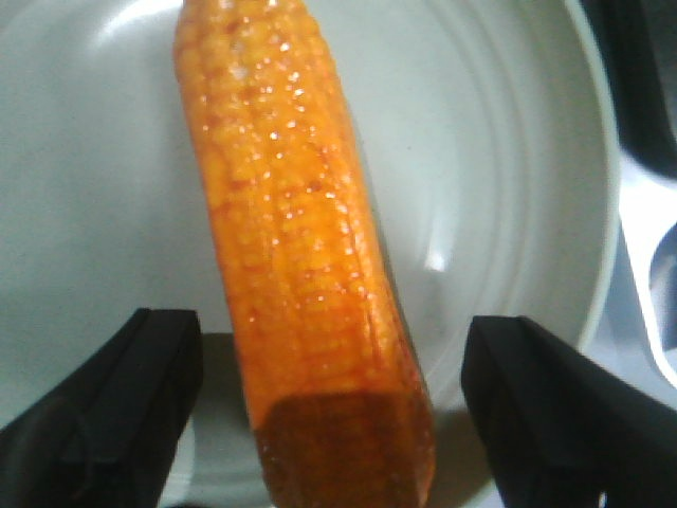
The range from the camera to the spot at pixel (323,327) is 9.8 cm.
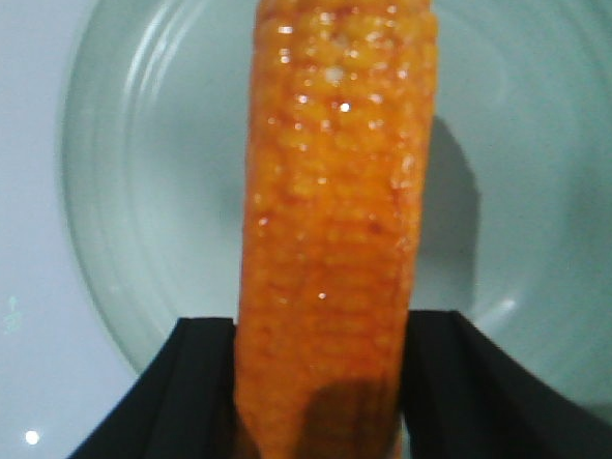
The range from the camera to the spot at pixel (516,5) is 14.1 cm.
